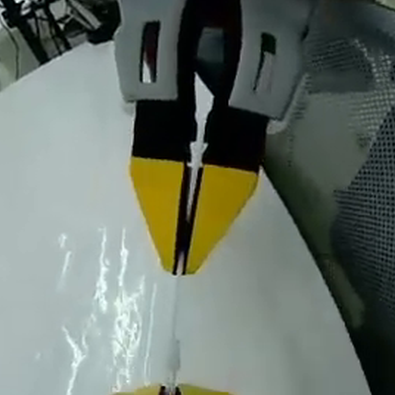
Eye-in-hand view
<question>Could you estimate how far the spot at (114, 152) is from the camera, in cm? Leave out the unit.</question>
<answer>35.9</answer>
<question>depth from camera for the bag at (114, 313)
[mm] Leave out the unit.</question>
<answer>240</answer>
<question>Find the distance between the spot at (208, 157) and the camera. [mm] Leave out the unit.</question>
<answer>129</answer>
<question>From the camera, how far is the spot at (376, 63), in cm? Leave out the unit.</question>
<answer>18.4</answer>
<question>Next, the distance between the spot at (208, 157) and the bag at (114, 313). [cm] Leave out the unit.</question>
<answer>17.4</answer>
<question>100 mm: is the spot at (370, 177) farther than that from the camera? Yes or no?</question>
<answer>yes</answer>
